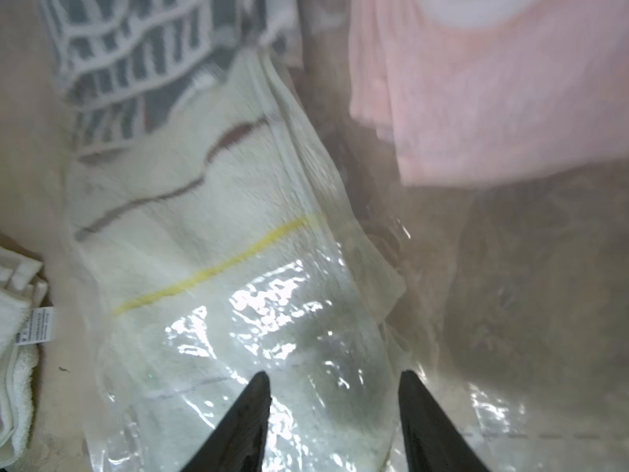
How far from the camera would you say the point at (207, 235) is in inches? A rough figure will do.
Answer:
Somewhere near 5 inches.
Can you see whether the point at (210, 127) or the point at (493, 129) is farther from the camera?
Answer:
The point at (210, 127) is deeper.
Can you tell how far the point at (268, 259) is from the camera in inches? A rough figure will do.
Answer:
Close to 4 inches.
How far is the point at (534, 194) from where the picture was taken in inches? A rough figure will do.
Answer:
Roughly 4 inches.
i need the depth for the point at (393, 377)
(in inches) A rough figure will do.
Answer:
The camera is 5 inches from the point at (393, 377).
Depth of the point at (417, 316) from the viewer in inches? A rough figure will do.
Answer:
Estimated at 5 inches.
